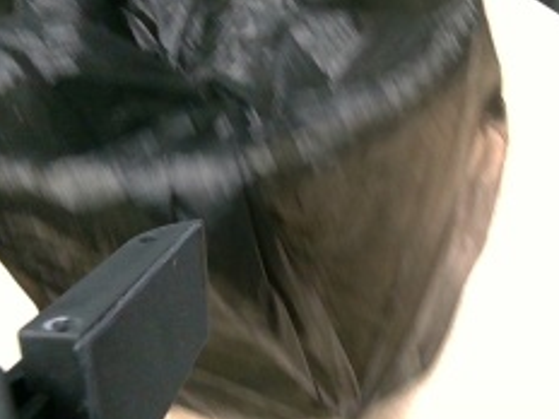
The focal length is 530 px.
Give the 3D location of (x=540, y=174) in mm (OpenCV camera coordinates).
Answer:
(199, -27, 374)

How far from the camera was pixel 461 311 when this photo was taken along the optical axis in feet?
1.020

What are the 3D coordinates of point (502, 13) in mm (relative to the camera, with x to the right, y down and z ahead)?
(234, -208, 520)

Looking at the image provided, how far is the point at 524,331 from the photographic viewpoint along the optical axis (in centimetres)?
29.7

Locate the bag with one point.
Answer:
(160, 63)

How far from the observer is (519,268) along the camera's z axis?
0.325 m

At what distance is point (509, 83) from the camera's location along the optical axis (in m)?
0.446

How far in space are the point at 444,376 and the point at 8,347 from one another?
25.5 cm

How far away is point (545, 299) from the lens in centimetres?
30.8

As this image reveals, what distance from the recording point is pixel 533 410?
26.8 centimetres

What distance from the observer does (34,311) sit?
0.351m

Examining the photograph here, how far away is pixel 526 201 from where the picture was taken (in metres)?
0.360
